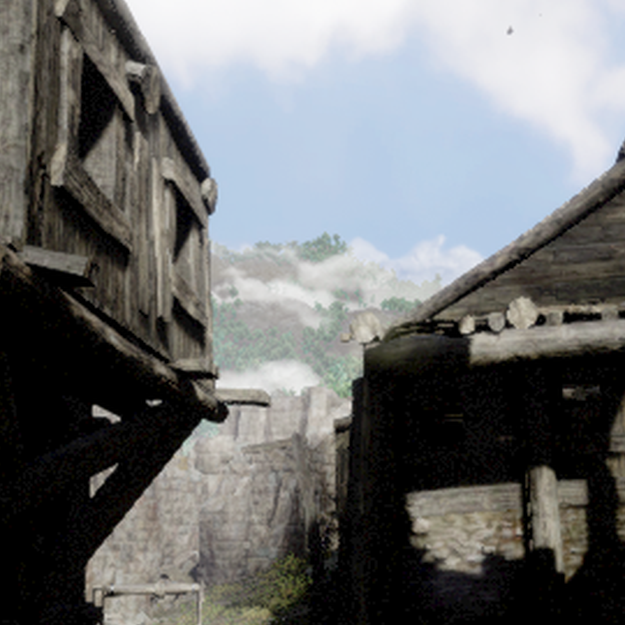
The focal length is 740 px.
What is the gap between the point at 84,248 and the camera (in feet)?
19.9

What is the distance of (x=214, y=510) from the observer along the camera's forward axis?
27.8m

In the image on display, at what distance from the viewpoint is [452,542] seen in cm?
1134

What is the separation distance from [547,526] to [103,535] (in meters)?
6.42

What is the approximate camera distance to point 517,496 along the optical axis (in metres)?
11.3

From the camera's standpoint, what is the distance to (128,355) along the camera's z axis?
6.47m

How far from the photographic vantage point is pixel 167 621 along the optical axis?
854 inches

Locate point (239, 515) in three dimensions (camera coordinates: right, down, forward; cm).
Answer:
(-270, 778, 2791)

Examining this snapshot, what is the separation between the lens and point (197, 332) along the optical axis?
903 cm

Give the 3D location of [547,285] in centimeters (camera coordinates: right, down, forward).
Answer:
(404, -42, 1248)

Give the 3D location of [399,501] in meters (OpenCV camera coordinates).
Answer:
(1.42, 3.09, 11.67)

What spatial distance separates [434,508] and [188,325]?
5.30 metres

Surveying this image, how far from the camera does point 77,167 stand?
19.1 feet

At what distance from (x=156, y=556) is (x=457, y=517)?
15.3 m

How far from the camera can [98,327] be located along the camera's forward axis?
5883 millimetres

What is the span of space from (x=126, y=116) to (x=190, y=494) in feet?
94.2
